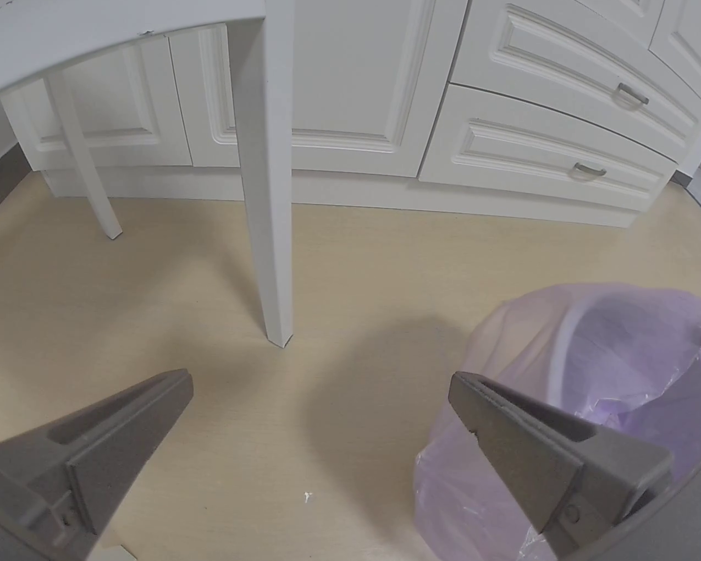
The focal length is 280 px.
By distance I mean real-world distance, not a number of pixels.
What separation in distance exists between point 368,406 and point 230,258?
0.301 meters

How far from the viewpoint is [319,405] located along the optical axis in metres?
0.333

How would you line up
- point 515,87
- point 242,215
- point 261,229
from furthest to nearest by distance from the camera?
point 242,215 → point 515,87 → point 261,229

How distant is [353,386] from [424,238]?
30.7 centimetres

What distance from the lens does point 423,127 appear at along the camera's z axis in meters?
0.409

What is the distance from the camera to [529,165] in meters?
0.485

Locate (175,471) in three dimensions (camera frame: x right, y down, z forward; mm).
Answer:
(-183, 219, 253)

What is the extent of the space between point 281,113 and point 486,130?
423 millimetres

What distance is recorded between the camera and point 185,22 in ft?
0.193

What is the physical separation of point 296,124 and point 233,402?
39.7 centimetres

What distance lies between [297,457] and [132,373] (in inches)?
9.06

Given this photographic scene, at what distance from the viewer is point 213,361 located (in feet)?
1.105

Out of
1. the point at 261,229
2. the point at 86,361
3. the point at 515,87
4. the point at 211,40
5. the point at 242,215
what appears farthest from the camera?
the point at 242,215

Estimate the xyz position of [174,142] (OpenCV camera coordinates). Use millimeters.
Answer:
(-289, -222, 379)

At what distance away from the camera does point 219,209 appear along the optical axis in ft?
1.608

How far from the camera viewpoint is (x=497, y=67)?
32.8 cm

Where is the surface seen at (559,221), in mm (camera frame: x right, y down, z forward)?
(545, -132, 640)

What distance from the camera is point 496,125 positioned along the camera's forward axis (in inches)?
16.12

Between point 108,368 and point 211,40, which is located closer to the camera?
point 211,40

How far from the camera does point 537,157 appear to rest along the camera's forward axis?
18.34 inches

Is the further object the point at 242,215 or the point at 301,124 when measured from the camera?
the point at 242,215

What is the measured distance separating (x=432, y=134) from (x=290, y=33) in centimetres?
37.5

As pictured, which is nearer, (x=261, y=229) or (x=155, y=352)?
(x=261, y=229)
